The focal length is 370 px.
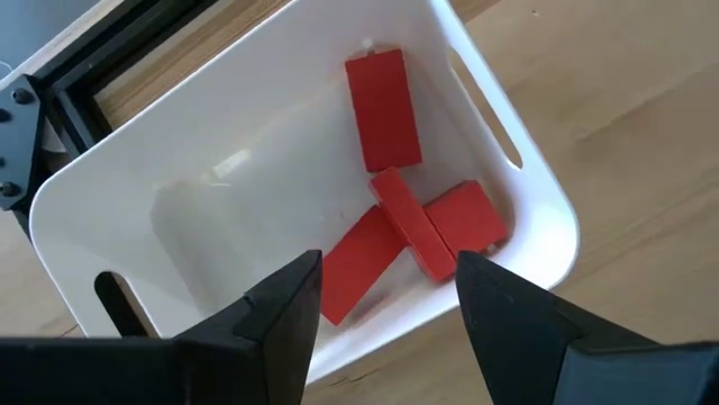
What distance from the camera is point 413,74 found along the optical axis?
0.676ft

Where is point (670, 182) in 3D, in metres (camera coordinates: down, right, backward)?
(-0.013, 0.168, -0.196)

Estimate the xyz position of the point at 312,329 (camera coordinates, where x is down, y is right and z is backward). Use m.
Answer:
(0.031, -0.012, -0.091)

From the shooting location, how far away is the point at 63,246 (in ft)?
0.536

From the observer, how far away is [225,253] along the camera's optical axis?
22.9 centimetres

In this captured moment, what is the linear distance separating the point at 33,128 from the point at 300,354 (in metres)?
0.245

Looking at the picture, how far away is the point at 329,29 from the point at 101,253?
15.5 centimetres

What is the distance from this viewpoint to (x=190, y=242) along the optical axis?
228 mm

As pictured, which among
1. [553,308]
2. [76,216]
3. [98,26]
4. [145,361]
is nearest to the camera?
[145,361]

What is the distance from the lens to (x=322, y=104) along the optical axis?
0.214 metres

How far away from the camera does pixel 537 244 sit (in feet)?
0.508

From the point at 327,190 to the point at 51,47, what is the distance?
194mm

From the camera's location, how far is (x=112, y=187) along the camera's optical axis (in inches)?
7.01

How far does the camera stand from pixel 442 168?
0.208m

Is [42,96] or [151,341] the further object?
[42,96]

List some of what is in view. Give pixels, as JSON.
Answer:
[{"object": "white bin", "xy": [528, 214]}]

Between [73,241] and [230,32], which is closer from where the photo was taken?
[73,241]

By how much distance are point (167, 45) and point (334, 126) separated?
0.119 metres
